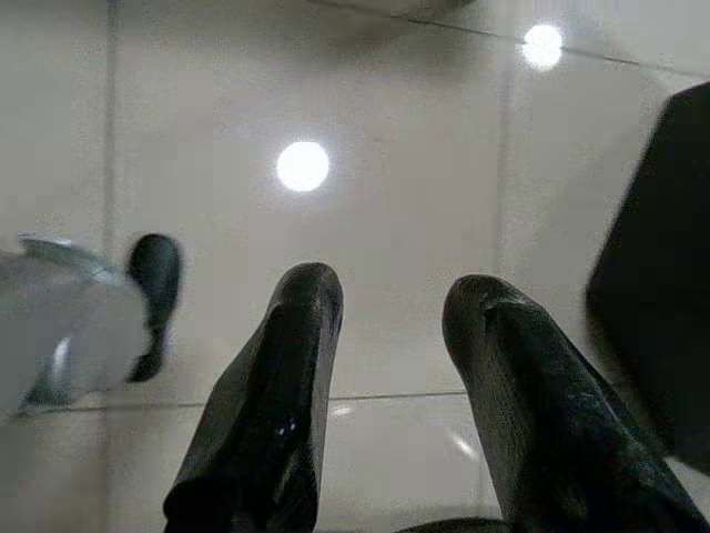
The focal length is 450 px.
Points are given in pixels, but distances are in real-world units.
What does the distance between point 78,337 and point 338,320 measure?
0.212 metres

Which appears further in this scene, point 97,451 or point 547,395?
point 97,451

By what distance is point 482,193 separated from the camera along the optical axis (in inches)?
27.27

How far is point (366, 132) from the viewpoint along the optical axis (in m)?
0.651

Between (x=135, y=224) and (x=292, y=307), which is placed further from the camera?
(x=135, y=224)

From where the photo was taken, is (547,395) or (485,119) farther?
(485,119)

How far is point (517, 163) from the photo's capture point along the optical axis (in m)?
0.704

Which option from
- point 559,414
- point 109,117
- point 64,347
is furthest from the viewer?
point 109,117

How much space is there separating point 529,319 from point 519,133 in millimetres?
702

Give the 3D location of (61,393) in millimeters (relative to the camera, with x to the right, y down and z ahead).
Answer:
(-162, 73, 247)

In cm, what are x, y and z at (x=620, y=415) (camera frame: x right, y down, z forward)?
(3.6, 2.1, 6.0)

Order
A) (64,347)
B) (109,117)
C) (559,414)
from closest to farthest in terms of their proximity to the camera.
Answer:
(559,414), (64,347), (109,117)

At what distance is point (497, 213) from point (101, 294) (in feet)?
1.887

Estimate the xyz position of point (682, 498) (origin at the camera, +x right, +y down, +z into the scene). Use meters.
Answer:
(0.040, 0.029, 0.055)

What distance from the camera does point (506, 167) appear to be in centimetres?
70.0

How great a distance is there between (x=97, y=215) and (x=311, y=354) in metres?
0.611

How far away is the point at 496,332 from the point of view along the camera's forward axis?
0.075 m

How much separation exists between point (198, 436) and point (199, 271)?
57.2 cm

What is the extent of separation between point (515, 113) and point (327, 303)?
0.707 m

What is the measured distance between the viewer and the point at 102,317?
0.899ft

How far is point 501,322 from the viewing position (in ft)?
0.246

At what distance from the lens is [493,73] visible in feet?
2.265

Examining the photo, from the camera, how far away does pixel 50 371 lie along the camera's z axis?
23.4 centimetres
